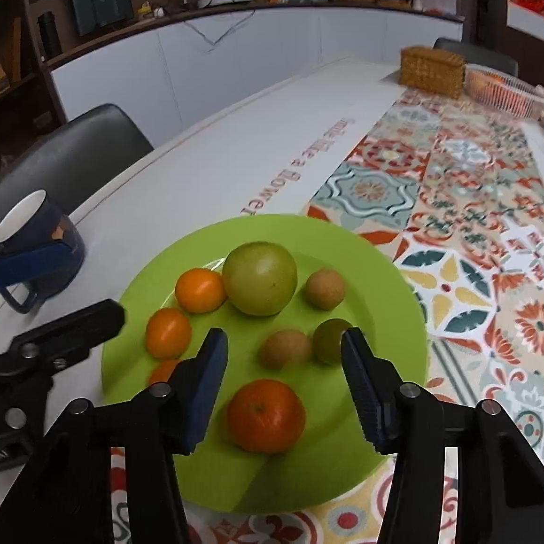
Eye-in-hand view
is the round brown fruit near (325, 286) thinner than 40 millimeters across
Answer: Yes
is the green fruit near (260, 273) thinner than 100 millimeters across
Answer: Yes
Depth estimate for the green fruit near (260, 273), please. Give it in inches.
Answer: Approximately 6.9 inches.
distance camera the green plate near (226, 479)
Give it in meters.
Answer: I'd estimate 0.119 meters.
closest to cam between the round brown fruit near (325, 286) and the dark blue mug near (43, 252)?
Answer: The dark blue mug is in front.
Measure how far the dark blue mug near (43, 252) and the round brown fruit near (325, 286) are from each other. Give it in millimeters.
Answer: That's roughly 177 millimeters.
